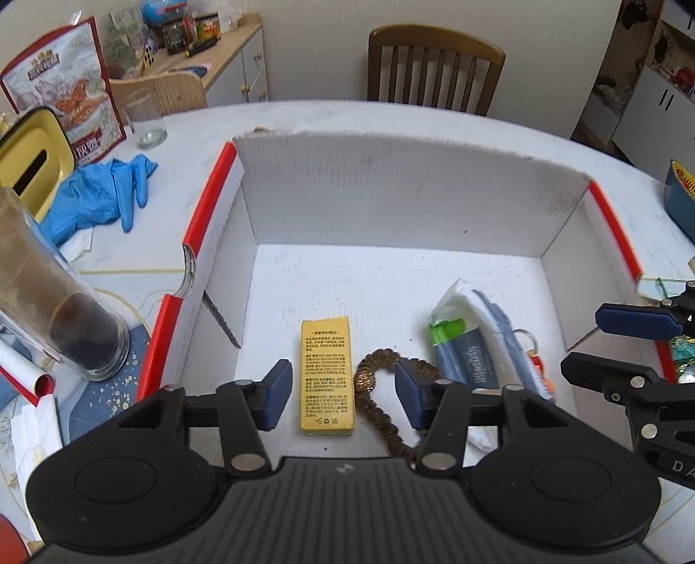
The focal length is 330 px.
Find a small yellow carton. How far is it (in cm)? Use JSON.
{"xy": [326, 404], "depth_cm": 17.9}
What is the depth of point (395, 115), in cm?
41.4
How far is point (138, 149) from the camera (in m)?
0.374
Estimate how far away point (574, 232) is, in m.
0.224
